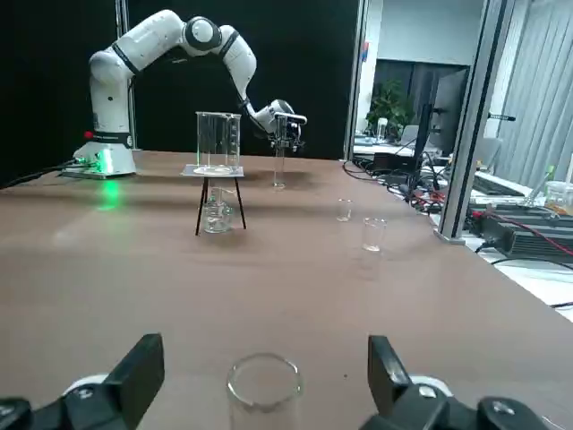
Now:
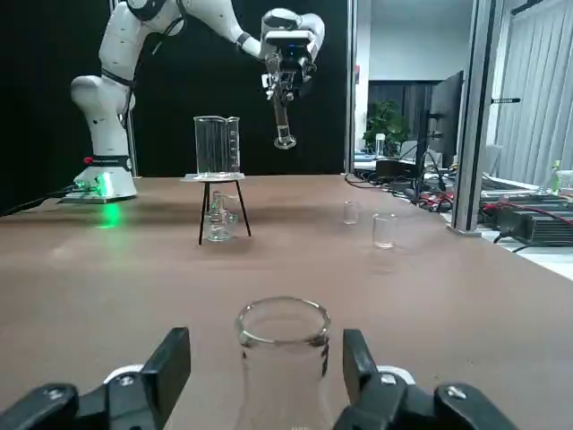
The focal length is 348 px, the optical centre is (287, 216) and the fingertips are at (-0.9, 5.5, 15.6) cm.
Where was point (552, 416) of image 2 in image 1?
out of view
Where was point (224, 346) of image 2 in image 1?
[210, 348]
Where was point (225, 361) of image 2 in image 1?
[208, 364]
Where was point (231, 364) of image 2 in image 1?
[215, 367]
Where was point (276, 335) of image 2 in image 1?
[255, 397]
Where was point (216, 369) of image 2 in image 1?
[198, 371]
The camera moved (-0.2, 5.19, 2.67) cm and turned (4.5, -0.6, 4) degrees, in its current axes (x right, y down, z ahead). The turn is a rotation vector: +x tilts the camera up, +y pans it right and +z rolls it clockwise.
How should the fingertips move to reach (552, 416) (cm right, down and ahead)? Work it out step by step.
In image 1: out of view, so can't triangulate
Estimated depth: about 26.5 cm
Right of the camera = (x - centre x) * depth / focal length = (552 - 287) * 26.5 / 348 = 20.2 cm
Down from the camera = (y - centre y) * depth / focal length = (416 - 216) * 26.5 / 348 = 15.2 cm
From the fingertips = (right, down, depth) - fingertips = (20.2, 15.2, 26.5) - (-0.9, 5.5, 15.6) = (21.1, 9.7, 10.9) cm
Would closing now pinch that exact spot? no
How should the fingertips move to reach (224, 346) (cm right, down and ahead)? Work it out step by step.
In image 1: (210, 348)
Lens distortion: small
With the camera's turn undone = (210, 348) rotated by (-4.5, 0.6, -4) degrees = (222, 385)
Parallax in y = 385 - 346 = 39 px
Pixels from centre = 385 - 216 = 169 px
Depth = (focal length * move down - pixels from centre * move ahead) / parallax = (348 * 5.19 - 169 * 2.67) / 39 = (1806.12 - 451.23) / 39 = 1354.89 / 39 = 34.7 cm
Right of the camera = (x - centre x) * depth / focal length = (224 - 287) * 34.7 / 348 = -6.3 cm
Down from the camera = (y - centre y) * depth / focal length = (346 - 216) * 34.7 / 348 = 13.0 cm
From the fingertips = (right, down, depth) - fingertips = (-6.3, 13.0, 34.7) - (-0.9, 5.5, 15.6) = (-5.4, 7.5, 19.1) cm
Would closing now pinch that exact spot? no
